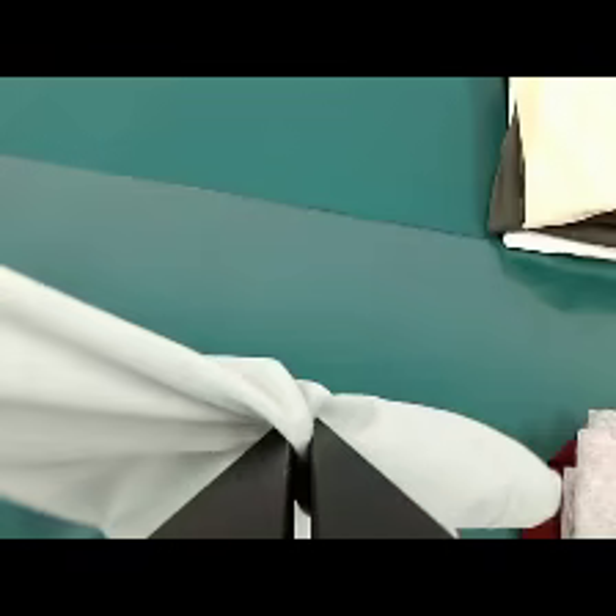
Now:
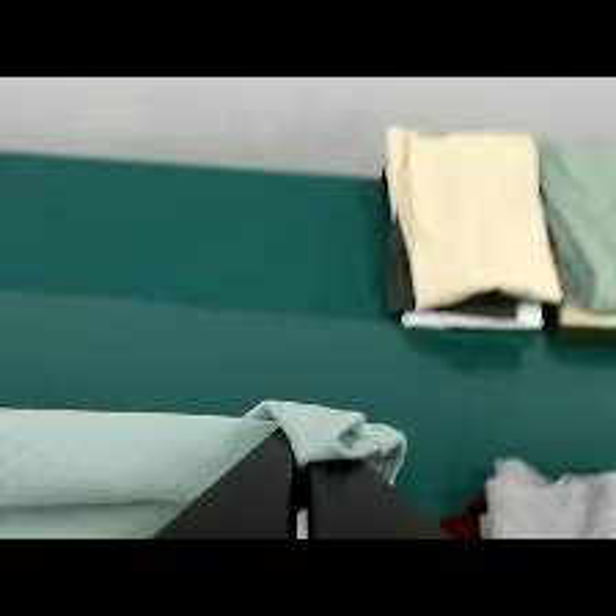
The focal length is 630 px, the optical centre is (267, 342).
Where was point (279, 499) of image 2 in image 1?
on the gripper
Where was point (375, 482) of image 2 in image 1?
on the gripper
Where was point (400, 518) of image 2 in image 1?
on the gripper
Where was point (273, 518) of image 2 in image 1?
on the gripper
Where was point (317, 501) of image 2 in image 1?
on the gripper
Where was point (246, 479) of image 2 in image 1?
on the gripper
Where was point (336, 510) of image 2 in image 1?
on the gripper
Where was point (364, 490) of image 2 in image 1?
on the gripper
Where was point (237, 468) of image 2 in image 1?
on the gripper
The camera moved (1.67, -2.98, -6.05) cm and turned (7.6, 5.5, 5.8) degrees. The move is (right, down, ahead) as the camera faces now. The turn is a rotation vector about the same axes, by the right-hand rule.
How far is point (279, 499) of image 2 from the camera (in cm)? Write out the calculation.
In image 1: it moves with the camera, so can't triangulate
Estimated depth: about 12.0 cm
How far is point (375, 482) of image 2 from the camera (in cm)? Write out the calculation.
In image 1: it moves with the camera, so can't triangulate
Estimated depth: about 12.5 cm
